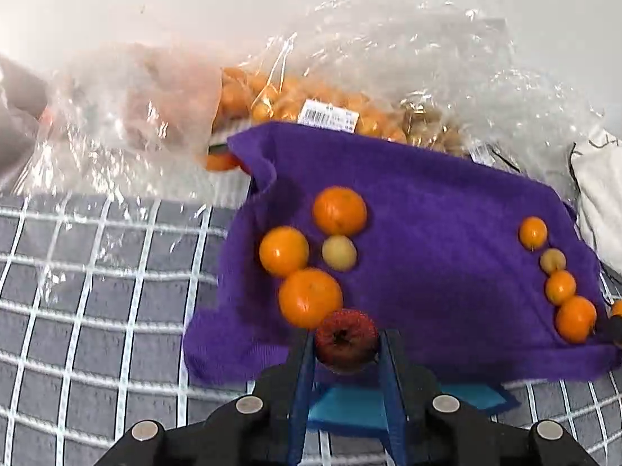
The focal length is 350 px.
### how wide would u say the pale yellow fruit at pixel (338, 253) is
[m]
0.024 m

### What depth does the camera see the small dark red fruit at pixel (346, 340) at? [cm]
11.3 cm

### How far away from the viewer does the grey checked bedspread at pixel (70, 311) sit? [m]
0.179 m

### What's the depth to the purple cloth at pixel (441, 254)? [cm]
28.7 cm

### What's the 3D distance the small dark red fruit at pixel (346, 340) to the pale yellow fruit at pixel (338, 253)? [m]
0.129 m

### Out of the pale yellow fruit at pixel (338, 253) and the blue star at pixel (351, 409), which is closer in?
The blue star

